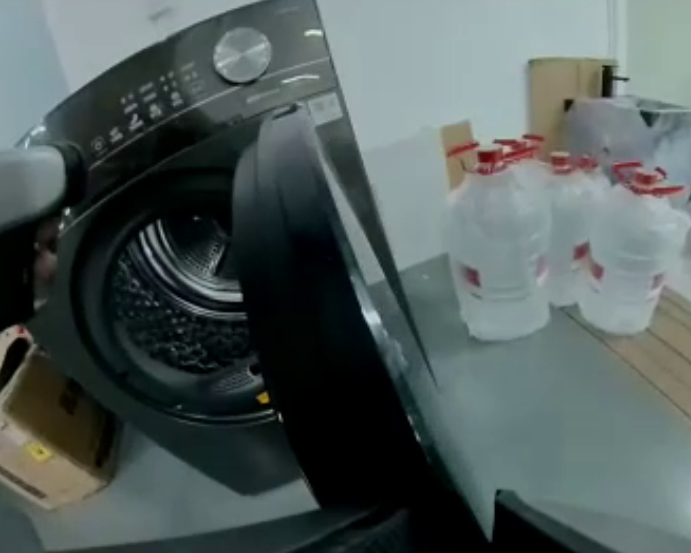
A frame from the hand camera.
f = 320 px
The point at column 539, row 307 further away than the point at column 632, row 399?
yep
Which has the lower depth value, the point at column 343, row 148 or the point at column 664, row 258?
the point at column 343, row 148
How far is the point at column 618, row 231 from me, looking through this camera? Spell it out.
sixty-seven centimetres
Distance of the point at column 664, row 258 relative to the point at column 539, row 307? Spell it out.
forty centimetres
